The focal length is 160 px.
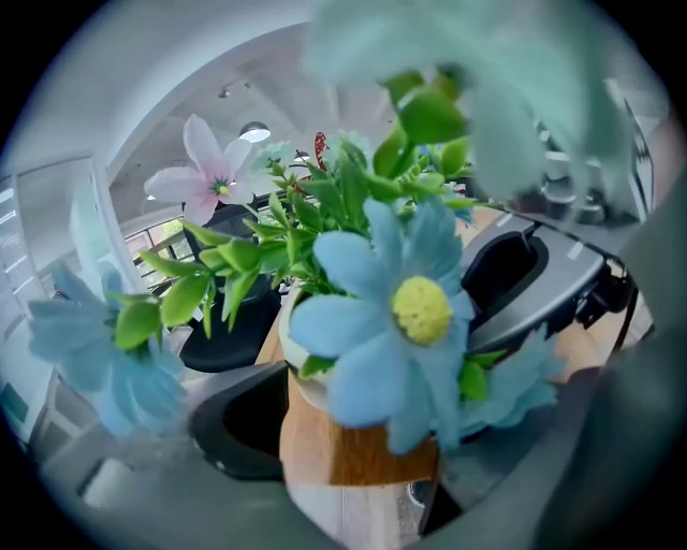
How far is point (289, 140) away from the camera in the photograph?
12.972 ft
